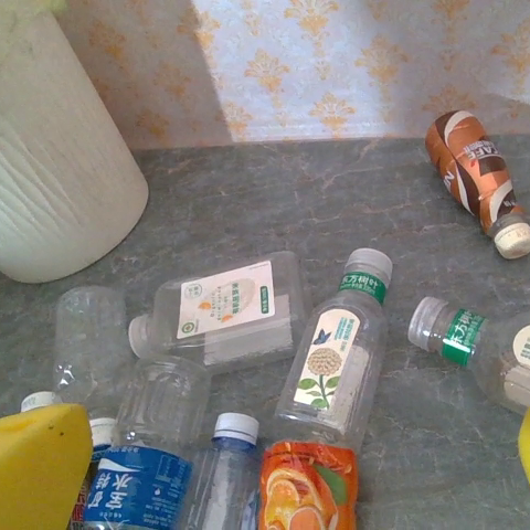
Compared with the white label at (236, 297), is the green label at (363, 282) on the right or the left in the picture?
Right.
Is the white label at (236, 297) farther from the camera or closer to it than the colourful label at (307, 479)?
Farther.
On screen, must the colourful label at (307, 479) move down or up to reach the white label at (236, 297)?
Up.
If the robot picked up the green label at (363, 282) and carried it over to the colourful label at (307, 479), would it move up or down in the image?
Down.
